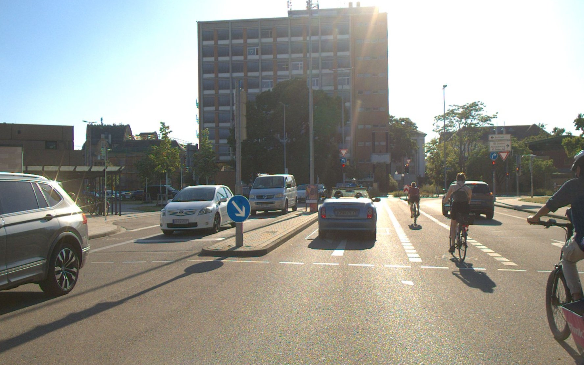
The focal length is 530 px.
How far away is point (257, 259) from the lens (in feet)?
36.2

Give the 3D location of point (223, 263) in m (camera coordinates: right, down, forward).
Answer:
(-1.32, 1.49, 10.26)

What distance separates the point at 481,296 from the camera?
24.0 feet

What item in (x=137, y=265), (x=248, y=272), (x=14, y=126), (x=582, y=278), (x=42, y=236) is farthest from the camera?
(x=14, y=126)

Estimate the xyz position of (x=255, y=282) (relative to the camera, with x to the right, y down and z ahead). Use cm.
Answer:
(-57, 150, 837)

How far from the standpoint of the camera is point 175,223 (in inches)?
654

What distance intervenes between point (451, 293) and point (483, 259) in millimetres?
3696

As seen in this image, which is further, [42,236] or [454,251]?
[454,251]

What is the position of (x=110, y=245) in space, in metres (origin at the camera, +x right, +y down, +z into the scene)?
(-4.92, 1.62, 14.50)

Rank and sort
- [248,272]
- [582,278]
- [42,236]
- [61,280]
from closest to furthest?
[582,278] → [42,236] → [61,280] → [248,272]

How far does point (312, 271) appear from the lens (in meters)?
9.35

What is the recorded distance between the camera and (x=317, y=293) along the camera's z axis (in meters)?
7.53

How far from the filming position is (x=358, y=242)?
1391cm

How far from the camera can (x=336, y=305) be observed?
674cm

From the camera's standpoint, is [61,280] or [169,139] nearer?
[61,280]

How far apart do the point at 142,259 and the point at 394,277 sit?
5.58 m

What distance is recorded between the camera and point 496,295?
740 cm

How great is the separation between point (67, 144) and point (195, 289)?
51.2 m

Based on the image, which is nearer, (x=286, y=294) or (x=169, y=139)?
(x=286, y=294)

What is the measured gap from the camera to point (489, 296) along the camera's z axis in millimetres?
7262

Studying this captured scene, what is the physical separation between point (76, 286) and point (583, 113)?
85903 millimetres

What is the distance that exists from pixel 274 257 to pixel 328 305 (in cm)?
453

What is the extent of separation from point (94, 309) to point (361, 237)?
378 inches
